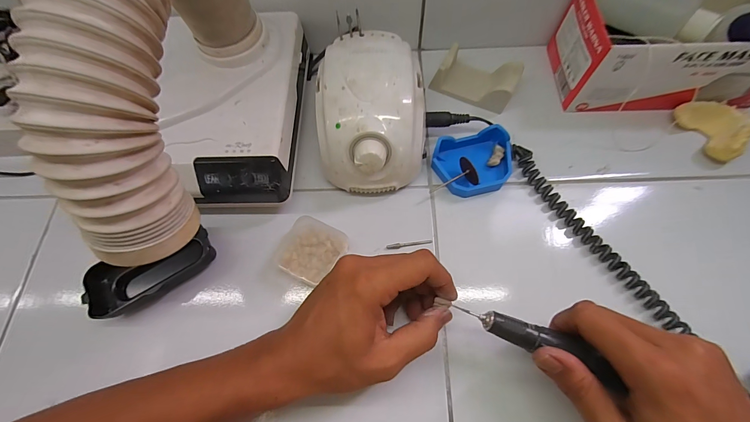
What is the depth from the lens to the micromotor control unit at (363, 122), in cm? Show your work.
Edges: (373, 30), (372, 194)
Real size across the line of sight ≈ 16.2 cm
Apparent size = √((373 - 372)² + (194 - 30)²) = 164 px
Focal length ≈ 320 px
Depth = focal length × real size / apparent size = 320 × 16.2 / 164 = 31.6 cm
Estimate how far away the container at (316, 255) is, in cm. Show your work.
Edges: (283, 236), (335, 263)
Real size across the line of sight ≈ 5.5 cm
Apparent size = √((335 - 283)² + (263 - 236)²) = 59 px
Depth = focal length × real size / apparent size = 320 × 5.5 / 59 = 29.8 cm
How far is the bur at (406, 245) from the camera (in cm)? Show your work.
Edges: (385, 248), (432, 240)
Real size across the line of sight ≈ 4.6 cm
Apparent size = √((432 - 385)² + (248 - 240)²) = 48 px
Depth = focal length × real size / apparent size = 320 × 4.6 / 48 = 30.7 cm
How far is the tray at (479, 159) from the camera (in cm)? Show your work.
Edges: (430, 164), (512, 164)
Real size across the line of sight ≈ 8.3 cm
Apparent size = 512 - 430 = 82 px
Depth = focal length × real size / apparent size = 320 × 8.3 / 82 = 32.4 cm
